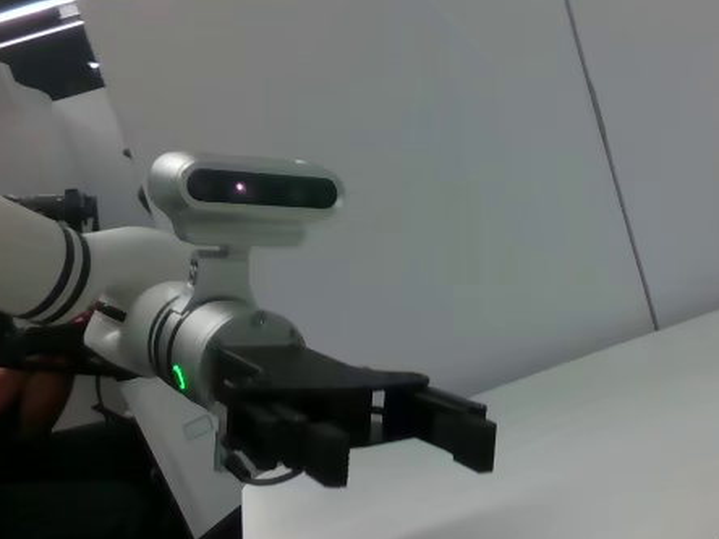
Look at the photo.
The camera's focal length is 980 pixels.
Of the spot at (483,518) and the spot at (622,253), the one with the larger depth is the spot at (622,253).
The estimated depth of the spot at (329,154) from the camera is 85 centimetres.
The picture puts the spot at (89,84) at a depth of 557 centimetres.
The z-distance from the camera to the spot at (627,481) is 59 centimetres.
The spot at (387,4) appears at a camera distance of 84 centimetres.
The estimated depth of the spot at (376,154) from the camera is 86 centimetres.
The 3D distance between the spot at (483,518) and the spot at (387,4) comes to 45 centimetres.
